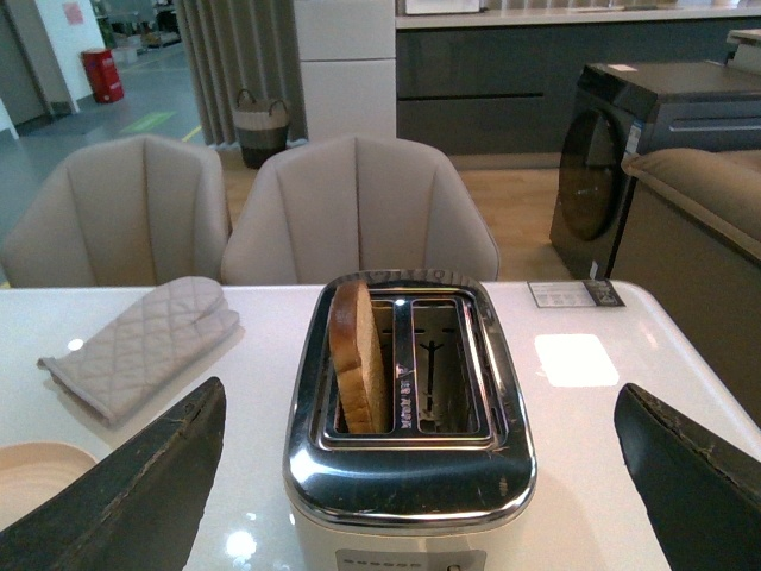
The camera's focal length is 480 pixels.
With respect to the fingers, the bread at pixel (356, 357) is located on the left.
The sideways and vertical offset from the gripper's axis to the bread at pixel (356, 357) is 2 cm left and 12 cm down.
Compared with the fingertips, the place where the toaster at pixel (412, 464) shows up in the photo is lower.
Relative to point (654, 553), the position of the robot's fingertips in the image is higher.
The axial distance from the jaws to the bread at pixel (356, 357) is 17 cm.
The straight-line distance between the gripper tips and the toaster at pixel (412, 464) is 18 cm.
